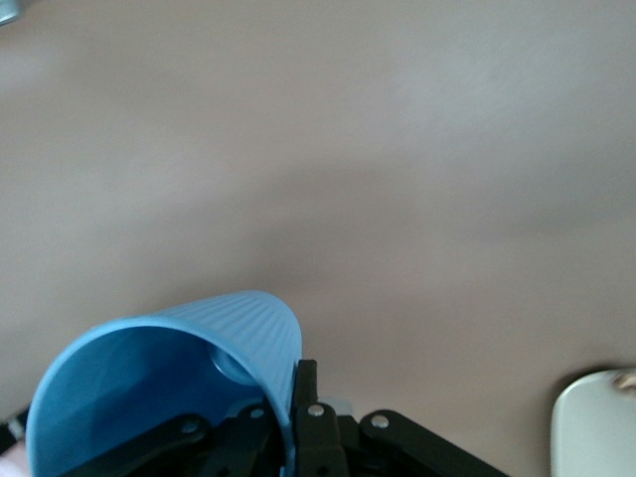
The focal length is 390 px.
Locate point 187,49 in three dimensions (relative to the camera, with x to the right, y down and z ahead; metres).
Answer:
(-0.149, -0.213, 0.425)

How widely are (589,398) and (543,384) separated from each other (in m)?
0.048

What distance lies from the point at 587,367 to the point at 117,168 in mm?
619

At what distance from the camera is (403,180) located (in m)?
0.429

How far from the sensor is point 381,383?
19.72 inches

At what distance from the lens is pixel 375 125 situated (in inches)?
16.48

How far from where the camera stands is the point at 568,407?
0.450 m

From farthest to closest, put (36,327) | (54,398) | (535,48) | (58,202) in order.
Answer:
(36,327) > (58,202) > (535,48) > (54,398)

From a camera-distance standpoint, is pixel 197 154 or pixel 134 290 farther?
pixel 134 290

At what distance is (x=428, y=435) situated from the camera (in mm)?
103

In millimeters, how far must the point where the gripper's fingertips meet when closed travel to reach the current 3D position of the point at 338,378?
367

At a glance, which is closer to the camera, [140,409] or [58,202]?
[140,409]

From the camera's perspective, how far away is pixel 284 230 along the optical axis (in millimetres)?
466

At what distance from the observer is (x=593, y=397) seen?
1.446 ft

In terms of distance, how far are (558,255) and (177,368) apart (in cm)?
41.2

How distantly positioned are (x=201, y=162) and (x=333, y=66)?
0.189 metres

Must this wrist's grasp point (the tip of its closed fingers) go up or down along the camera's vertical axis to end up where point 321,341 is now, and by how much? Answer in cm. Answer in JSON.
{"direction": "down", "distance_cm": 7.2}

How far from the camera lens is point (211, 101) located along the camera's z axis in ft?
1.438

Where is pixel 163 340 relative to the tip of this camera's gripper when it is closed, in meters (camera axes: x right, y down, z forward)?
(-0.064, -0.012, 0.018)

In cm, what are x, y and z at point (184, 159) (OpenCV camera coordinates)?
(-16.4, -9.7, 46.2)

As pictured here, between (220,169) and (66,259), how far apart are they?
0.874 ft

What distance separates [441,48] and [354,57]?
0.293 ft

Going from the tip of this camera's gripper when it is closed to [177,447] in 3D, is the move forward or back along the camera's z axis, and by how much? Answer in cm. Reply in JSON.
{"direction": "back", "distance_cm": 6.3}

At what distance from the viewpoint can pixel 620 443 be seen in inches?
17.71

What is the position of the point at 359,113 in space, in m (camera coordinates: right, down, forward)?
(0.042, -0.137, 0.418)

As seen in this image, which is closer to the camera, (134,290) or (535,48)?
(535,48)

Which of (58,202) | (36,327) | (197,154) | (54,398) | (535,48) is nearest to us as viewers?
(54,398)
